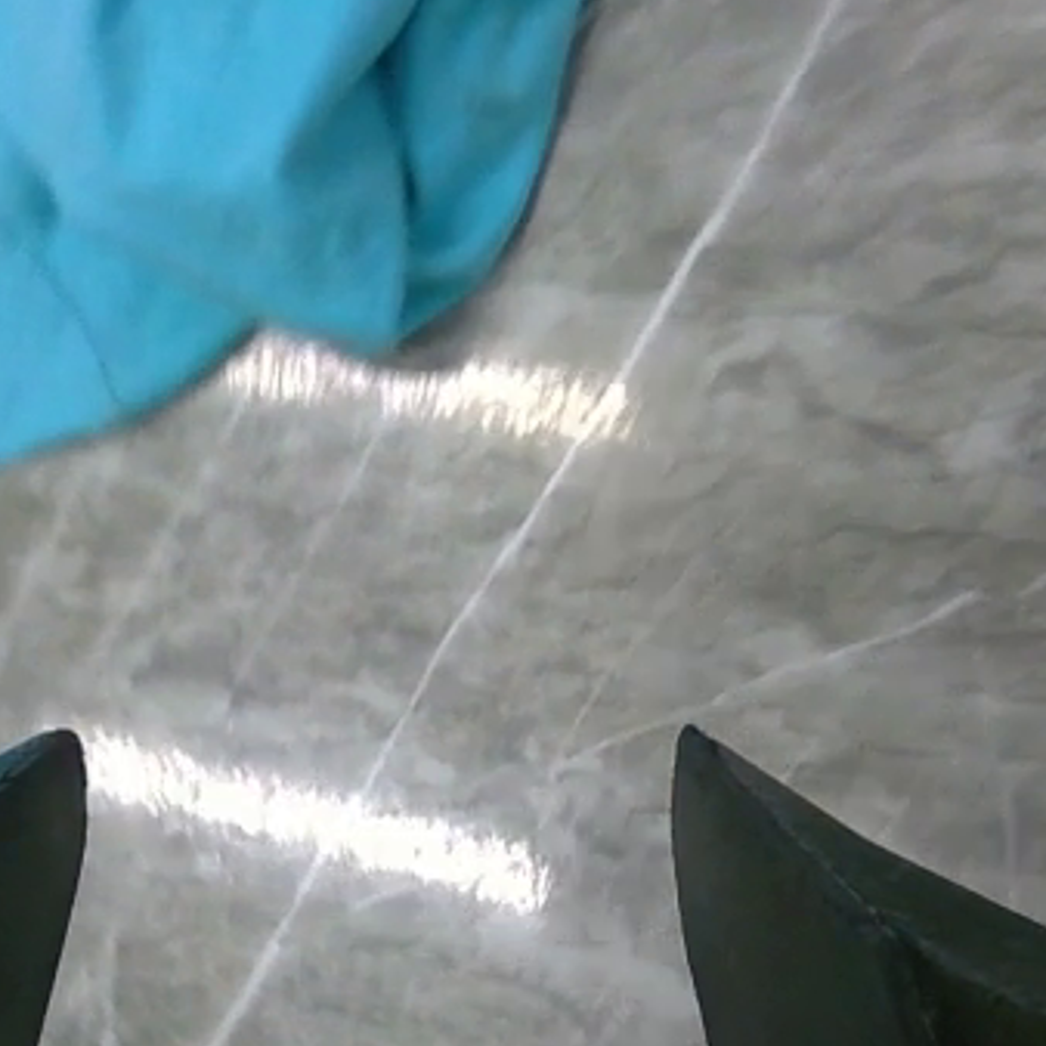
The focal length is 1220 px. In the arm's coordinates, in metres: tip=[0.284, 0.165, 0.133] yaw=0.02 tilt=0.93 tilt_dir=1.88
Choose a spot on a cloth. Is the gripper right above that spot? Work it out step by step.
Cloth: pixel (103, 125)
Going straight down, the gripper lands at: (601, 699)
Offset right in the image ≈ -0.086 m
Offset up in the image ≈ 0.115 m
Image right, in the arm's axes = (cos(yaw), sin(yaw)) = (cos(0.02), sin(0.02)) = (1.000, 0.020)
Image up, in the arm's axes = (-sin(yaw), cos(yaw)) = (-0.020, 1.000)
Move = offset right × image right + offset up × image up = -0.086 × (1.000, 0.020) + 0.115 × (-0.020, 1.000) = (-0.088, 0.113) m
Goal = tip + move = (0.284, 0.165) + (-0.088, 0.113) = (0.196, 0.278) m
Distance to move = √((-0.088)² + 0.113²) = 0.143 m
Lined up (within 0.02 m)? 0.143 ≥ 0.02, so no
